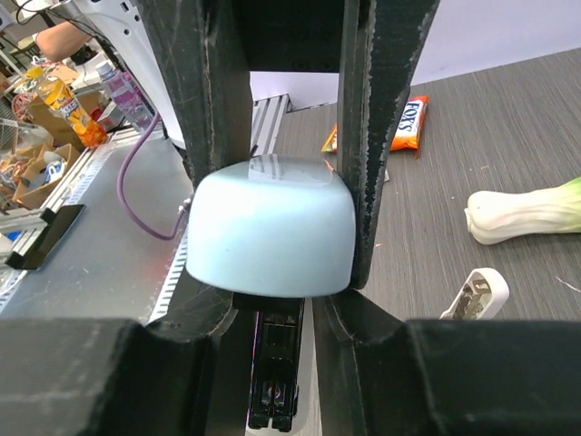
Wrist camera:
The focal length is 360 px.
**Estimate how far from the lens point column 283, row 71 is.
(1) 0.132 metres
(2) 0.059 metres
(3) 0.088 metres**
1

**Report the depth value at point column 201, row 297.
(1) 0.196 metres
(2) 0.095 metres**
2

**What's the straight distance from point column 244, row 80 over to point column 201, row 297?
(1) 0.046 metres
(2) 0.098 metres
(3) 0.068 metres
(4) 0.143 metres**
3

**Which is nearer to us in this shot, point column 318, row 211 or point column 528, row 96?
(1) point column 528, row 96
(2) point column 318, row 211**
2

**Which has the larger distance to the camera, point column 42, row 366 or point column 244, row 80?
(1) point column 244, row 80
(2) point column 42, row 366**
1

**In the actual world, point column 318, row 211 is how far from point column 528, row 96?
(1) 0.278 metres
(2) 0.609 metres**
2

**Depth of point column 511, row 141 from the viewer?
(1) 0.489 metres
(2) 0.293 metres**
1

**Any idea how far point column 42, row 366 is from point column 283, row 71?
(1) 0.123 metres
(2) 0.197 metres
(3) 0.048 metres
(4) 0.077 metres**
1

